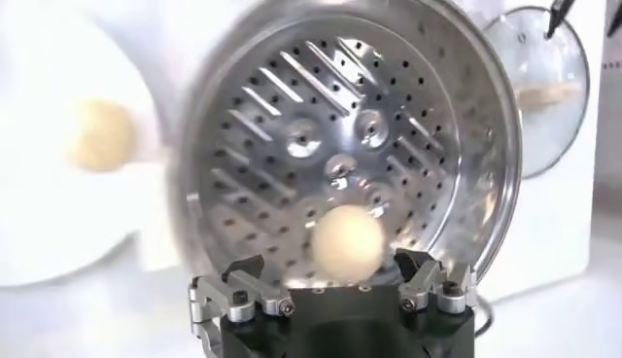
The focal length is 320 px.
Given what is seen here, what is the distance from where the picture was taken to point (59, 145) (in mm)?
365

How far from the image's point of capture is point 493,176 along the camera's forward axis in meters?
0.312

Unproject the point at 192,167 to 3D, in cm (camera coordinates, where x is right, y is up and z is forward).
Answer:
(-8.8, 1.3, 23.4)

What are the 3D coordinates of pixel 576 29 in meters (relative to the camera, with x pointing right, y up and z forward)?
(0.459, 0.271, 0.554)

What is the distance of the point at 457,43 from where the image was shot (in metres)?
0.274

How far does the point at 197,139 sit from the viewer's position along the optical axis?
9.49 inches

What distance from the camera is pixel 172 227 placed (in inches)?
9.27

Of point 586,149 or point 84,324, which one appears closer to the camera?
point 84,324

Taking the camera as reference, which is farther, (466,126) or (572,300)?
(572,300)

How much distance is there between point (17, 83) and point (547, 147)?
77.8cm

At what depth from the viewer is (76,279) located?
1.313 ft

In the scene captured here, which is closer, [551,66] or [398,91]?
[398,91]

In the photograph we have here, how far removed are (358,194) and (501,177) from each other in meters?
0.136

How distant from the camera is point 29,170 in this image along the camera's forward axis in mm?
362

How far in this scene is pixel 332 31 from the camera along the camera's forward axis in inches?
11.24

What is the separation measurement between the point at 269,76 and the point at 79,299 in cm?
37.7

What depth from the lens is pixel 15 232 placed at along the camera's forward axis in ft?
1.204

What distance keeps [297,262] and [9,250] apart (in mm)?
341

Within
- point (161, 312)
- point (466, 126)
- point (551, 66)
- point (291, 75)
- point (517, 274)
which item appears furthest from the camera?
point (517, 274)

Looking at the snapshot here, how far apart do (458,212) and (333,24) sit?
23.1 centimetres

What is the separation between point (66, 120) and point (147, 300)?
0.811ft

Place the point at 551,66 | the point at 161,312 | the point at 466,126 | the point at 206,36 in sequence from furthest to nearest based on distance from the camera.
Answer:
the point at 551,66, the point at 161,312, the point at 206,36, the point at 466,126

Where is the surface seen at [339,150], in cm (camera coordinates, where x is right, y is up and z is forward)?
(2.5, 3.4, 31.0)
